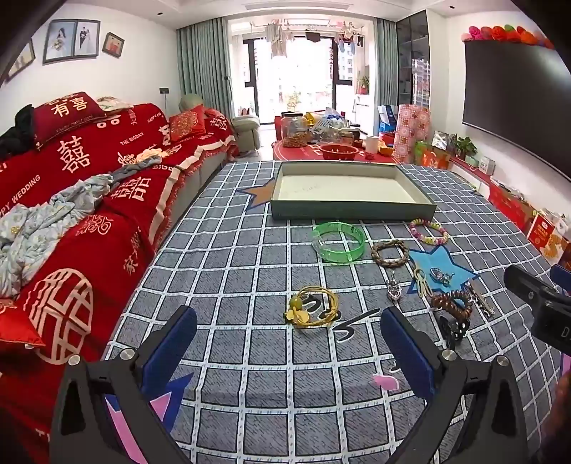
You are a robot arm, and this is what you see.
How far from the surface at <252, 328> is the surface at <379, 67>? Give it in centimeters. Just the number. 386
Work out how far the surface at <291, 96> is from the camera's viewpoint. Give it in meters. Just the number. 3.93
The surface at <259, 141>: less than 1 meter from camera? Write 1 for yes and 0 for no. 0
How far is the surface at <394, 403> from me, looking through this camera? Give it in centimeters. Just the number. 13
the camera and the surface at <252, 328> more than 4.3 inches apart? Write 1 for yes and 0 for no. 1
